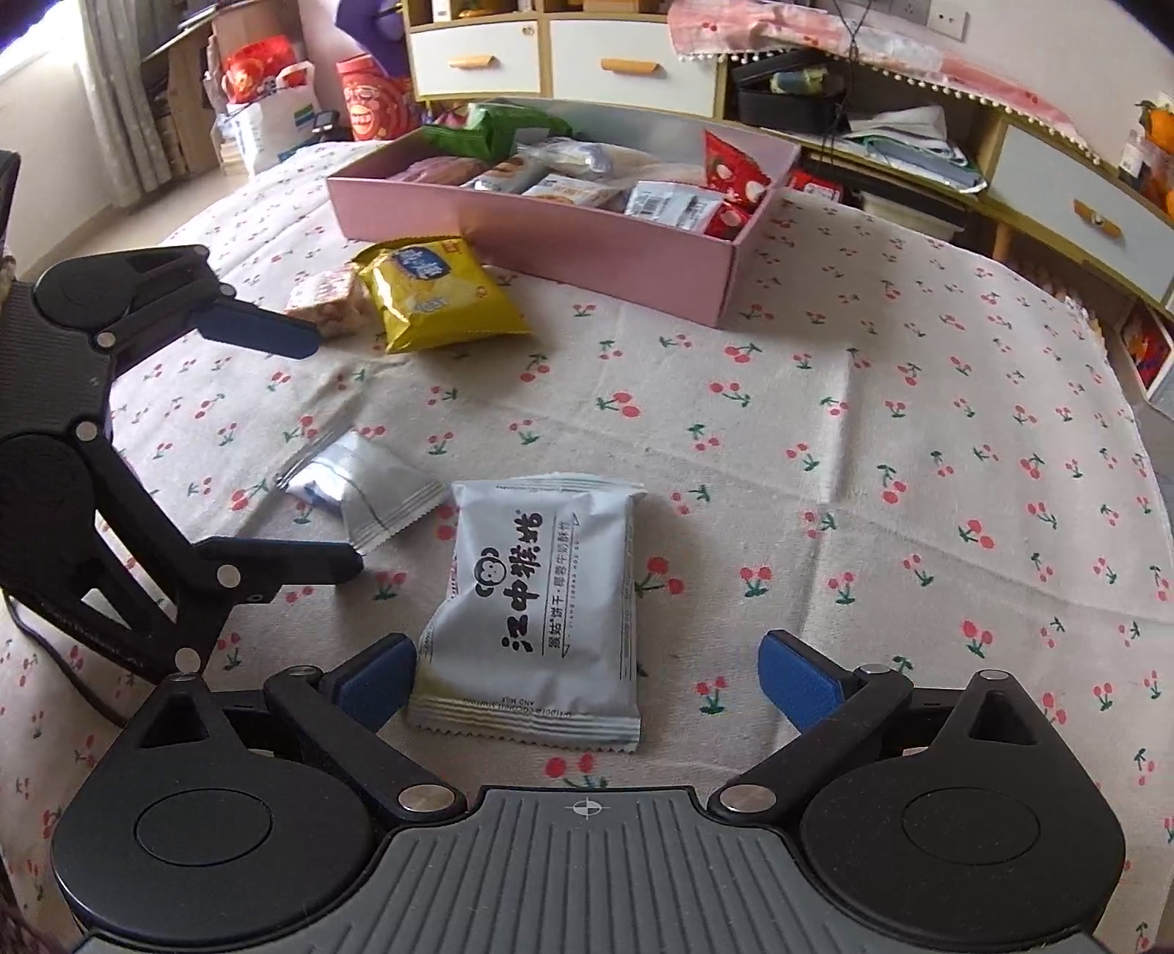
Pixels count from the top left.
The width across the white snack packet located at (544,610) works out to 5.3 centimeters.
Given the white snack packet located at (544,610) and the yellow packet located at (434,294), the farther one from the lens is the yellow packet.
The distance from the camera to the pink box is 23.8 centimeters.
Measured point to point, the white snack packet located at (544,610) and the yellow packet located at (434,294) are 14.8 centimeters apart.
